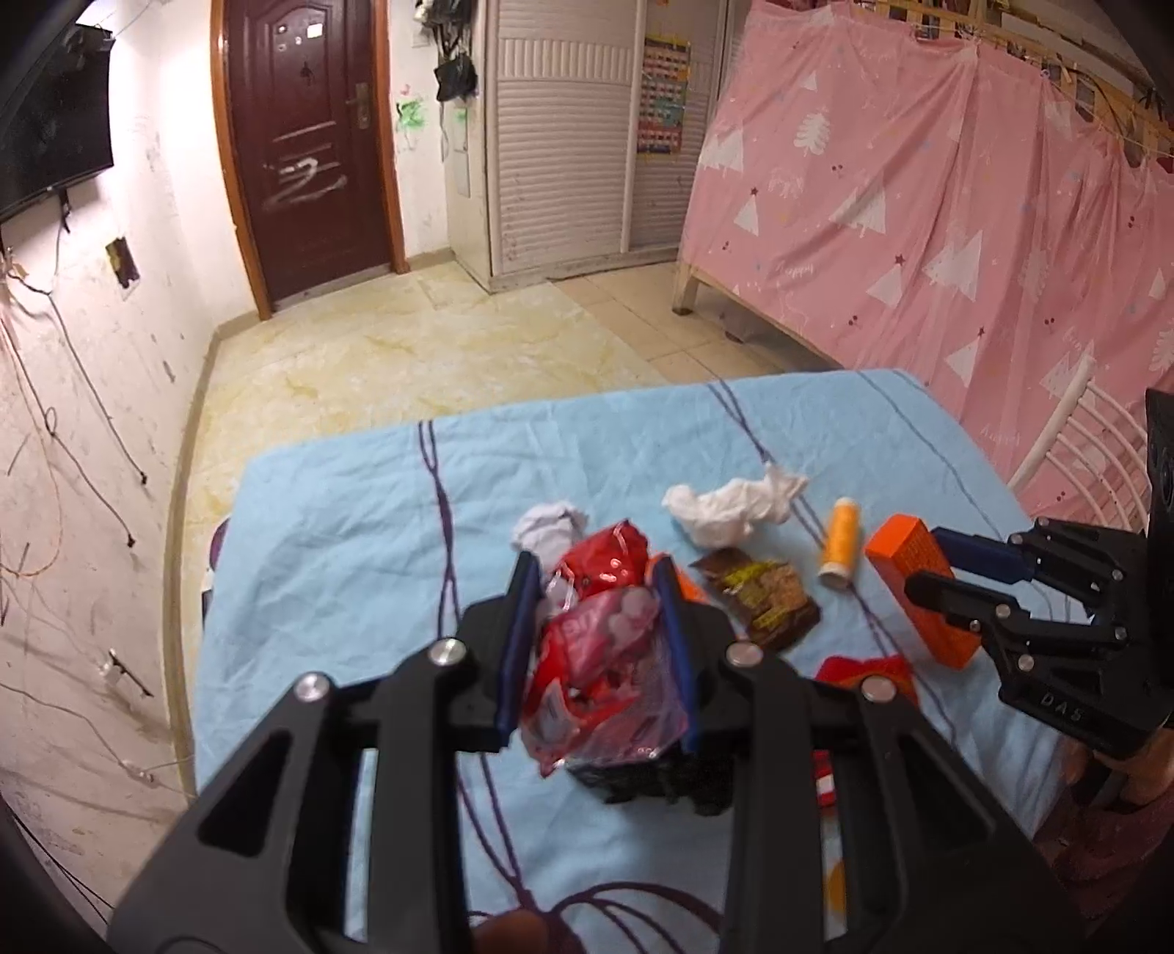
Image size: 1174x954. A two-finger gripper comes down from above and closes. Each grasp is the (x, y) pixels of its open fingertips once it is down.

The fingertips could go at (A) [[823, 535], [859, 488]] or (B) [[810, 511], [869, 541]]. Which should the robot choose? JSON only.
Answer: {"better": "B", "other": "finger_hits_object"}

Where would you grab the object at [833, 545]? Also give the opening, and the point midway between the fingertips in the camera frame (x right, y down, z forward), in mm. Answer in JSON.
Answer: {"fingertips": [[811, 513], [868, 543]], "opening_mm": 42, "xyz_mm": [145, 38, 236]}

